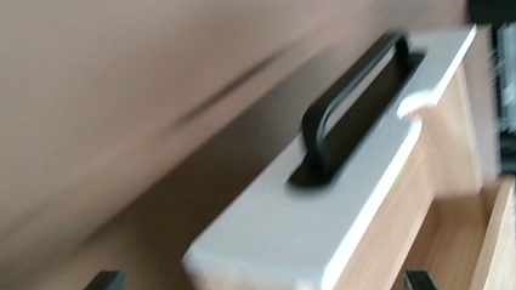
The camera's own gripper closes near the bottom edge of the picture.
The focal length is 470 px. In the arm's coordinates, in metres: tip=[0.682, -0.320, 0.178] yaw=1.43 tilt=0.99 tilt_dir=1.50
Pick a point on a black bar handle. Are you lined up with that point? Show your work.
Black bar handle: pixel (319, 112)
Where the gripper would land if it went straight down: (10, 212)
Gap right in the picture ≈ 0.108 m
Gap up in the picture ≈ 0.053 m
Picture right, in the arm's axes = (cos(yaw), sin(yaw)) = (cos(1.43), sin(1.43)) = (0.140, 0.990)
Picture up, in the arm's axes = (-sin(yaw), cos(yaw)) = (-0.990, 0.140)
Move = gap right · picture right + gap up · picture up = 0.108 · (0.140, 0.990) + 0.053 · (-0.990, 0.140) = (-0.037, 0.114) m
Target = tip + move = (0.682, -0.320) + (-0.037, 0.114) = (0.645, -0.206) m
Distance to move = √((-0.037)² + 0.114²) = 0.120 m
Lined up (within 0.02 m)? 0.120 ≥ 0.02, so no
